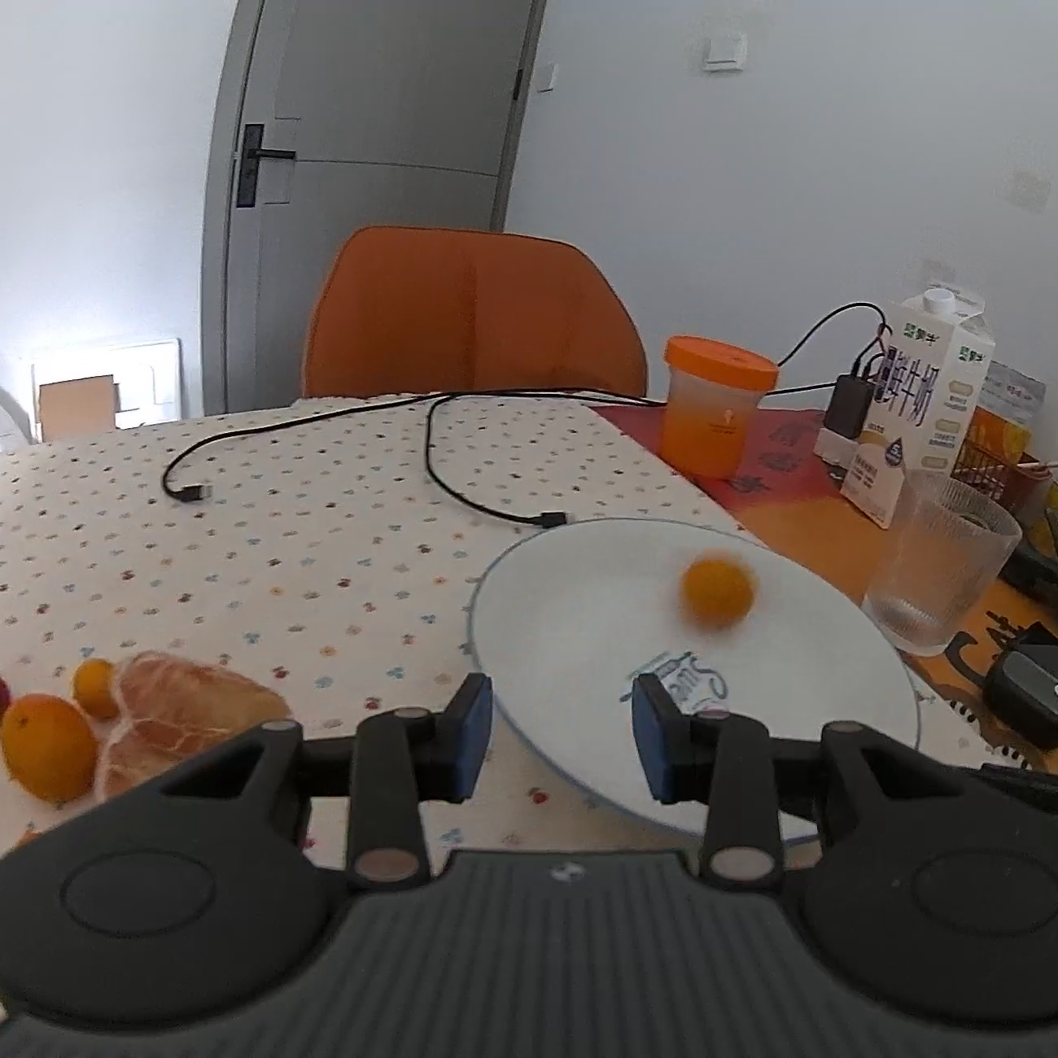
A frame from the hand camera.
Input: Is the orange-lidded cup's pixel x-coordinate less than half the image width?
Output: No.
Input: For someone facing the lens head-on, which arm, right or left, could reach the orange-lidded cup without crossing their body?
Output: Left.
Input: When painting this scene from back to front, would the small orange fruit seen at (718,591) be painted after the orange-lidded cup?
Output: Yes.
